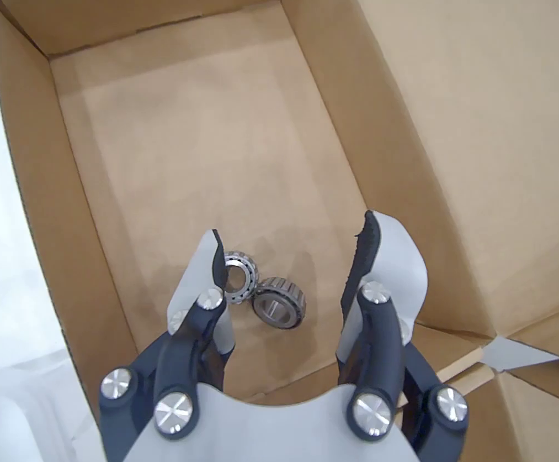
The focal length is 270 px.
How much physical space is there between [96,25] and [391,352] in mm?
274

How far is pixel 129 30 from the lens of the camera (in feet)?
0.65

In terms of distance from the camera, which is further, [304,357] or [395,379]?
[304,357]

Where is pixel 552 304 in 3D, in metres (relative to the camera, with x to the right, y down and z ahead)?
(0.163, 0.044, 0.142)

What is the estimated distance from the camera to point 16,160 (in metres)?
0.13

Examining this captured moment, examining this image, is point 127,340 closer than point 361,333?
No

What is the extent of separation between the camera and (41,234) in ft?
0.43

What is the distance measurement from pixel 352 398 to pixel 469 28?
21.6 cm

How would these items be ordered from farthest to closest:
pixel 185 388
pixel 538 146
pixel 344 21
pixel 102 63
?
1. pixel 102 63
2. pixel 344 21
3. pixel 538 146
4. pixel 185 388

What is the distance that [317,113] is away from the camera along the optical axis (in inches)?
8.39

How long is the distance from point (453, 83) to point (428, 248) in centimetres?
10.3

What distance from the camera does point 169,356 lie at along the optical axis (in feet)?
0.23

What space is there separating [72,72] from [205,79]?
0.10m

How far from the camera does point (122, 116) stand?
19.5cm

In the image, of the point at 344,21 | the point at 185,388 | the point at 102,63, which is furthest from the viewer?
the point at 102,63

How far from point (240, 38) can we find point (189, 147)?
103 millimetres

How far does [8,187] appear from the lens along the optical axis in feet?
0.61

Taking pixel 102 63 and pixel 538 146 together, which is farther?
pixel 102 63

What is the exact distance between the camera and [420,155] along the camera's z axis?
0.15m

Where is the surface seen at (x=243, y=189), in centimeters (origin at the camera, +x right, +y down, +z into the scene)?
(-2.8, -3.1, 20.0)

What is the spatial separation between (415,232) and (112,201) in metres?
0.21

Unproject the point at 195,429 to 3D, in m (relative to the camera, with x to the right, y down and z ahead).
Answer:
(-0.018, 0.043, 0.055)

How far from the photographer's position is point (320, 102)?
214 mm
